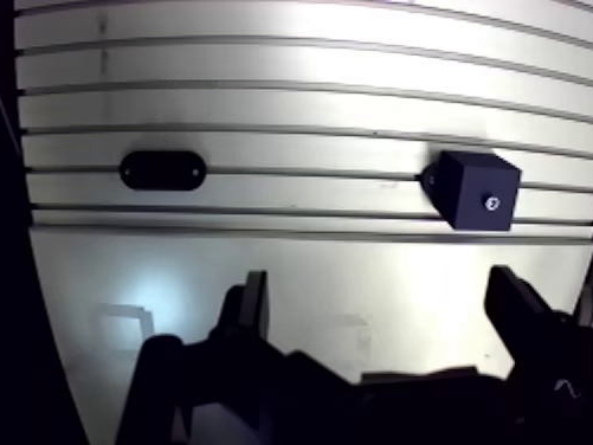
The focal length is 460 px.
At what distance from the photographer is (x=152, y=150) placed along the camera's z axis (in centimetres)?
50.6

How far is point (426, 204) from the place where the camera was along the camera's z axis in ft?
1.792

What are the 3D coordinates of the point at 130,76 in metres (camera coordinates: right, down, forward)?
(-0.188, -0.166, 0.472)

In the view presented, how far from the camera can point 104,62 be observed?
18.26 inches

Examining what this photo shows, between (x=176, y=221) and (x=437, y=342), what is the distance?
1.307 ft

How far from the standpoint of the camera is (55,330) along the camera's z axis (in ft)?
1.915

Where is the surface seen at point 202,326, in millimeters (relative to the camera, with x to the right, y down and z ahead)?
(-127, 140, 596)

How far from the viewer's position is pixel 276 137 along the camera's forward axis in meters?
0.509

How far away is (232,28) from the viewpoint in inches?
18.05

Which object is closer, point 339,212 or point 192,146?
point 192,146

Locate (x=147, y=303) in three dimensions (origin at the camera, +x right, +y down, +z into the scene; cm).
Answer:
(-19.7, 10.7, 57.2)

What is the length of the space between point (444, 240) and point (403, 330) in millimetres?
142

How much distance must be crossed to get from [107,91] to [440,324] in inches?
20.95

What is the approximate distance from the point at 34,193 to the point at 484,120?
22.56 inches

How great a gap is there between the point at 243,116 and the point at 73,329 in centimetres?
38.6

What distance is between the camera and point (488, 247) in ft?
1.854

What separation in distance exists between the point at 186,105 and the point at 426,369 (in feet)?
1.637

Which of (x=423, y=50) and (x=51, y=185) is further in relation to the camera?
(x=51, y=185)

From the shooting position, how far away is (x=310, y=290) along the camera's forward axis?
0.576 meters

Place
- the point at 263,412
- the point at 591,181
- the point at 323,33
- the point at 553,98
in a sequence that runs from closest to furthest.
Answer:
the point at 263,412 < the point at 323,33 < the point at 553,98 < the point at 591,181

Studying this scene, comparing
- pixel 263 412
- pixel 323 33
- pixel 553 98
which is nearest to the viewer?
pixel 263 412

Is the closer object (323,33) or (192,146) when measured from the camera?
(323,33)

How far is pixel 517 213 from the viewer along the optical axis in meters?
0.557
